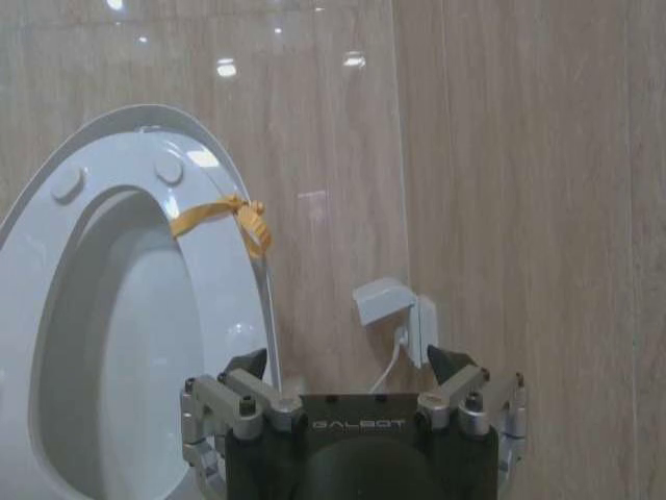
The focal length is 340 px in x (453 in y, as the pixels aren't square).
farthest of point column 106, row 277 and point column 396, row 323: Point column 396, row 323
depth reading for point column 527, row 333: 41.7 centimeters
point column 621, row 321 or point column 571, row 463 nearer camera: Point column 621, row 321
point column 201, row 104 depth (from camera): 72.9 centimeters
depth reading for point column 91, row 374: 46.4 centimeters
